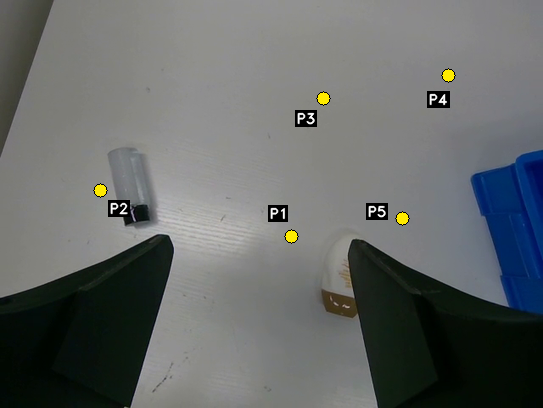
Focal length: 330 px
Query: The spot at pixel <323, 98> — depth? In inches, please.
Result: That's 17.5 inches.
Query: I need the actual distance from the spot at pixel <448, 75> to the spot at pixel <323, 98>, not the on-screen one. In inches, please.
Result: Looks like 7.1 inches.
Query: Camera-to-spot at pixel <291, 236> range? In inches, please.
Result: 16.5 inches from the camera.
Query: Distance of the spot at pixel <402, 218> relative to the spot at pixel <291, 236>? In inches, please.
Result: I get 5.8 inches.
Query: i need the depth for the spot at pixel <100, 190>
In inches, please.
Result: The spot at pixel <100, 190> sits about 16.2 inches away.
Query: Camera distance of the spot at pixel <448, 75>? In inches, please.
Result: I'd estimate 18.0 inches.
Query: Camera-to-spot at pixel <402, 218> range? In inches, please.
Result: 16.9 inches, roughly.
